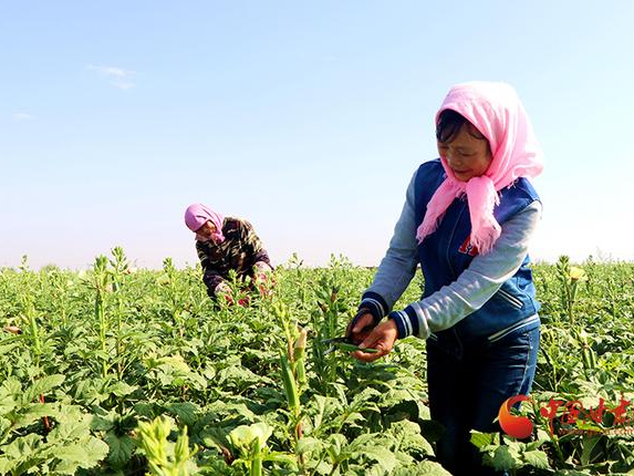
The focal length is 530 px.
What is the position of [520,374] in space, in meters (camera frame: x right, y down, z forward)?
(0.90, 0.61, 2.35)

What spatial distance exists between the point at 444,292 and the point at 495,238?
0.31 meters

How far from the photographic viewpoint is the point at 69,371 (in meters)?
3.17

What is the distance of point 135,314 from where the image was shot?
520 centimetres

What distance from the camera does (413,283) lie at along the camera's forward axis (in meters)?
9.51

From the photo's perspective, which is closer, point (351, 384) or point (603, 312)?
point (351, 384)

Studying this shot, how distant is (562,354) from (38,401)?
2663mm

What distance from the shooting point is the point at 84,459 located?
1873mm

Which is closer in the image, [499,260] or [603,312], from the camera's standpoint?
[499,260]

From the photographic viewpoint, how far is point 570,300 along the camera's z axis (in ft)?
12.3

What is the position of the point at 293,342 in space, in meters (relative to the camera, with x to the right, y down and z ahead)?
(-0.08, 0.35, 1.80)

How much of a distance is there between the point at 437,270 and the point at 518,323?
0.42 metres

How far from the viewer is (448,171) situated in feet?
7.52

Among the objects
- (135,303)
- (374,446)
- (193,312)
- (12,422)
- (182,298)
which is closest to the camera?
(374,446)

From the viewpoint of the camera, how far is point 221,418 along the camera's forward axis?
2.39 metres

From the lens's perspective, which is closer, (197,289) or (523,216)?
(523,216)

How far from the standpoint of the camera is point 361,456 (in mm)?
1963

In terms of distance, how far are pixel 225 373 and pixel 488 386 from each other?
4.15ft

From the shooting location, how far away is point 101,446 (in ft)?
6.68

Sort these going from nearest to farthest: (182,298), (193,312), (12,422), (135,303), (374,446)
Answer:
(374,446)
(12,422)
(182,298)
(193,312)
(135,303)

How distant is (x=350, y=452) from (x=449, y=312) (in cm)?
69

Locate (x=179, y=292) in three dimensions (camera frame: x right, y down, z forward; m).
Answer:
(-1.08, 0.43, 4.24)

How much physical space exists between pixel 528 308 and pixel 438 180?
2.28ft
